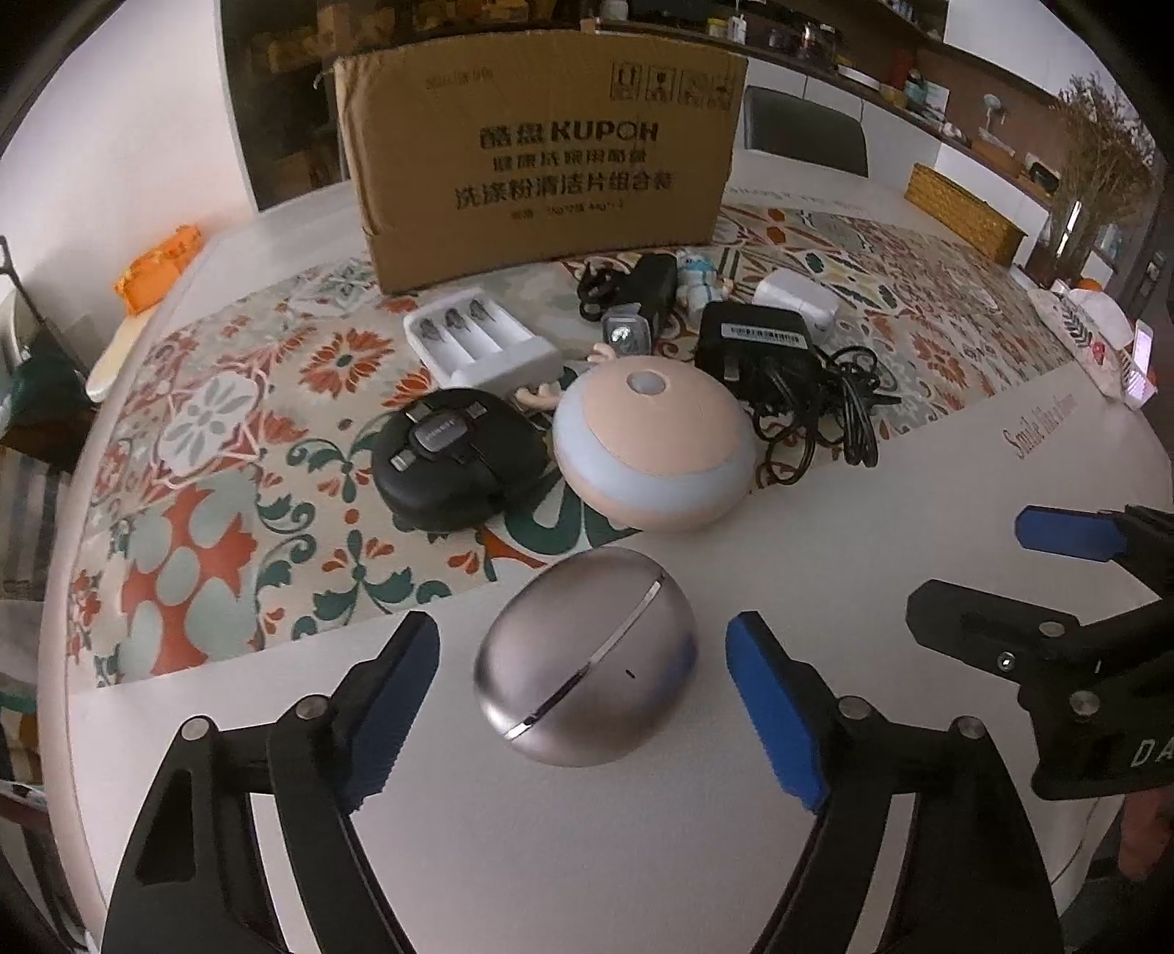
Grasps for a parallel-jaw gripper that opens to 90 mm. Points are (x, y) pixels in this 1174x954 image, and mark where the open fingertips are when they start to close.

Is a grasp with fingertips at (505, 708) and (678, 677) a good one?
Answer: No

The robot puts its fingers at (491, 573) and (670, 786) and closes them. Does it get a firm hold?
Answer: Yes

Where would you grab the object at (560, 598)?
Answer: [[457, 630], [721, 691]]

